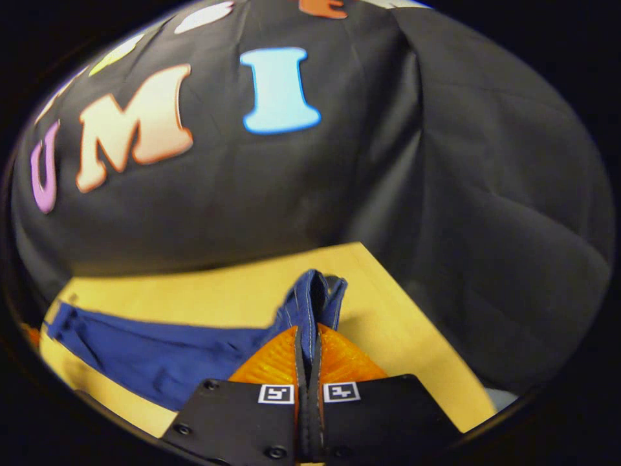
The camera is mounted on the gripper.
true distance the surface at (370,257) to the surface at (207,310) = 42 cm.
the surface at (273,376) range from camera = 7 cm.
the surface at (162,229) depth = 42 cm.
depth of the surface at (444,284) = 57 cm.
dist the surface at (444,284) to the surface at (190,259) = 78 cm.
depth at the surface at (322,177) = 45 cm.
